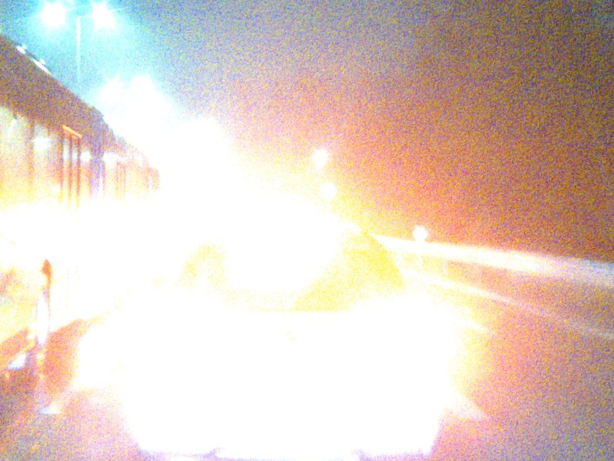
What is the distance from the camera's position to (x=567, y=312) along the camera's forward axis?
17.3 meters

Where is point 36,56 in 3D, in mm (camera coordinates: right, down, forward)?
(-2718, -1664, 10521)

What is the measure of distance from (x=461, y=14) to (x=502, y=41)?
2.32 metres

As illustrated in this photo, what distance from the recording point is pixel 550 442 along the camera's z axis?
7508 millimetres

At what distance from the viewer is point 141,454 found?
17.8 ft

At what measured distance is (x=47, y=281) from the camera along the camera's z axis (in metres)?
9.97

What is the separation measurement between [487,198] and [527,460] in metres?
34.2

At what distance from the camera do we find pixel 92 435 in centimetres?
738

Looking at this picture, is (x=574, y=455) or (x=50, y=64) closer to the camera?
(x=574, y=455)

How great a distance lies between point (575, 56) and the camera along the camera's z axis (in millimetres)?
27371

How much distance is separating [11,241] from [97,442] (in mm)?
1598

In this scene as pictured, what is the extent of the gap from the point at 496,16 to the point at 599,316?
13892 mm

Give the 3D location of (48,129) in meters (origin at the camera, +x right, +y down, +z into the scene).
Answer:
(-2.38, -0.89, 9.69)

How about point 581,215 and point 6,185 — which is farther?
point 581,215

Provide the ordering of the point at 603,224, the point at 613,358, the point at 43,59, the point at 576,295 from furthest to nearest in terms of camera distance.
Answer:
the point at 603,224
the point at 576,295
the point at 613,358
the point at 43,59

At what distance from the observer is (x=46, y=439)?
7.24 m

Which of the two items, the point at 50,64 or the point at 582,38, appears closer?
the point at 50,64

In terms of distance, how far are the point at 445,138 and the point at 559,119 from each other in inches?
453

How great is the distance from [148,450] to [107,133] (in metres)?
10.0

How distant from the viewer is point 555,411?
8.77m

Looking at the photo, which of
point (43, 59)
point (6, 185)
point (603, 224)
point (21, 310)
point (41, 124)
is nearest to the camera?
point (6, 185)

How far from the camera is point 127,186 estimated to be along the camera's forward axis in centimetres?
1827

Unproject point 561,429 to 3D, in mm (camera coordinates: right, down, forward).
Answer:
(1902, 1419, 8037)
